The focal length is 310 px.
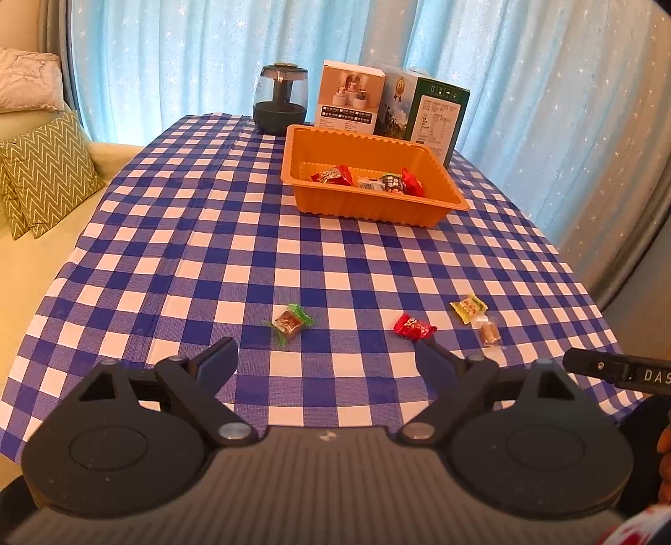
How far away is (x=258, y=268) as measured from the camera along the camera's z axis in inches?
13.82

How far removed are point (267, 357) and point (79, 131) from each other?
128.7cm

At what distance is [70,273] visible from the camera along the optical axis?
281 millimetres

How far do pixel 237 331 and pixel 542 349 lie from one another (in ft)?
1.19

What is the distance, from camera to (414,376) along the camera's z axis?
274 mm

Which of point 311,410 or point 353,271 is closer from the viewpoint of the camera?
point 311,410

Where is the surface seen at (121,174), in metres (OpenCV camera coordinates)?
(-0.364, -0.161, 0.452)

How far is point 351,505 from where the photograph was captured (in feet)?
0.13

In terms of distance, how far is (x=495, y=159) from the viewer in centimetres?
89.6

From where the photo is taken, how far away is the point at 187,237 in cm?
36.7

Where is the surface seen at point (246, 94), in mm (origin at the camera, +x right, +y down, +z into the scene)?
(-268, -571, 907)

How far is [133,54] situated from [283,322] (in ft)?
4.07

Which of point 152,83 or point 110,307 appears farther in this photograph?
point 152,83

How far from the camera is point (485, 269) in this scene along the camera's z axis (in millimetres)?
420

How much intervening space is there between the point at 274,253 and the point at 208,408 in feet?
1.03

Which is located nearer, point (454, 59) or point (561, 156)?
point (454, 59)

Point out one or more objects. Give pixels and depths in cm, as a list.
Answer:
- red candy (413, 326): 30.1 cm
- green-ended candy (288, 322): 28.6 cm
- white box (350, 99): 60.4 cm
- green box (424, 111): 55.0 cm
- orange tray (436, 206): 43.0 cm
- dark jar (280, 99): 64.6 cm

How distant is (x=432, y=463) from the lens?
0.160ft
